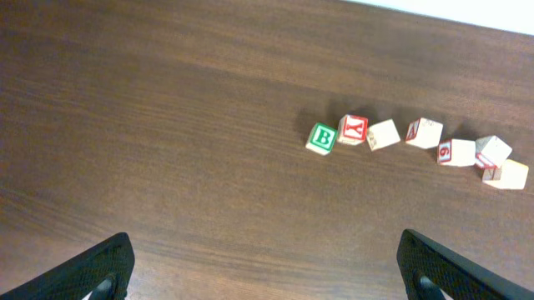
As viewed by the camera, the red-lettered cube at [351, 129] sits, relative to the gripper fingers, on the right.
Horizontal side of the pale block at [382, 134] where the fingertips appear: left
